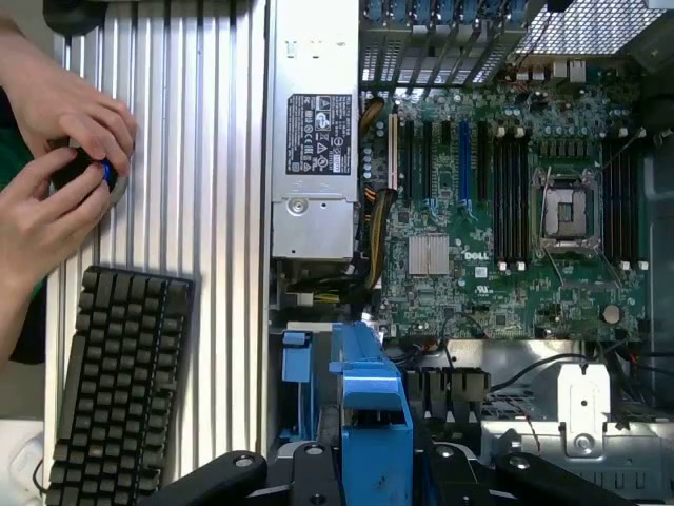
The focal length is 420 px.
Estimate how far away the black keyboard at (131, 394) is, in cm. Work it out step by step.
True size ≈ 11.9 cm
Edge pixels: (65, 383), (173, 402)
Apparent size = √((173 - 65)² + (402 - 383)²) = 110 px
Distance = focal length × true size / apparent size = 420 × 11.9 / 110 = 45.4 cm
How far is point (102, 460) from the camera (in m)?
0.448
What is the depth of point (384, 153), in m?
0.462
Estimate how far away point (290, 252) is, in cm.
31.9
